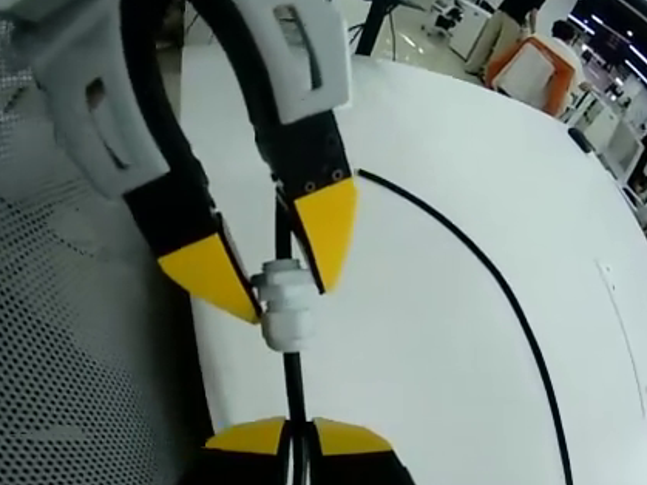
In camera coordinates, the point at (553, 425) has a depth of 21.5 cm.
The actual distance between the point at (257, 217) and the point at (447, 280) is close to 16.7 cm.
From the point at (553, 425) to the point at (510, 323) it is 11.5 cm.
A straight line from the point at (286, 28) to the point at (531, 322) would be 32.6 cm long.
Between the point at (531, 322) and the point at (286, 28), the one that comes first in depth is the point at (286, 28).
